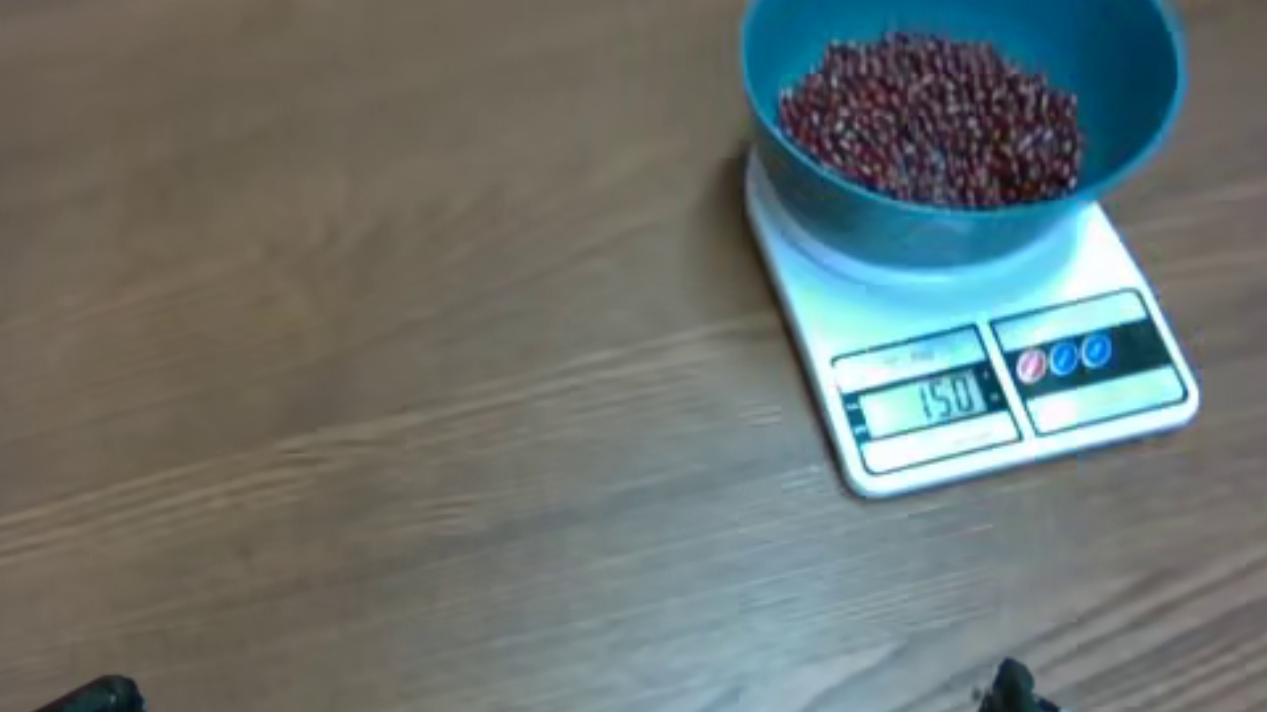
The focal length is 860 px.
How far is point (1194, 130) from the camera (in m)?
0.43
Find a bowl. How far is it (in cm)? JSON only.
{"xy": [1059, 3], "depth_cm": 37.2}
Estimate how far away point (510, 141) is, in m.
0.47
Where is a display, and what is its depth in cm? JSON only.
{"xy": [935, 399], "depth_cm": 36.7}
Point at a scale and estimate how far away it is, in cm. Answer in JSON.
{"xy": [1001, 365], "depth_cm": 36.9}
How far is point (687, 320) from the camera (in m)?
0.41
